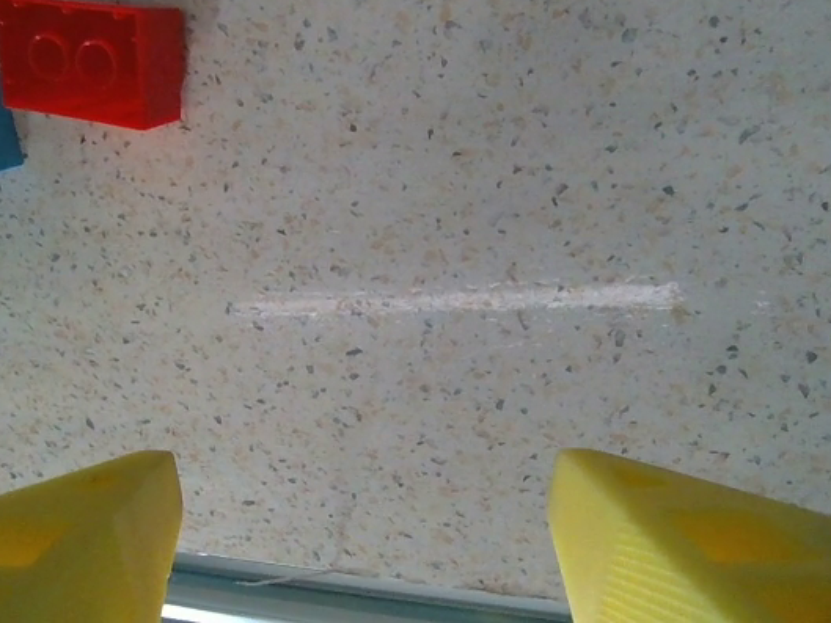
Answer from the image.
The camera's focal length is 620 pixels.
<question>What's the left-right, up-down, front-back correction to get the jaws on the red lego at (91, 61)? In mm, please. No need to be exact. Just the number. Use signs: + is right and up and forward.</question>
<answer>[-73, +45, +104]</answer>
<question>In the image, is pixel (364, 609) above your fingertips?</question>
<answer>no</answer>
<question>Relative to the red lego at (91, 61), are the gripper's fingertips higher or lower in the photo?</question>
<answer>lower</answer>
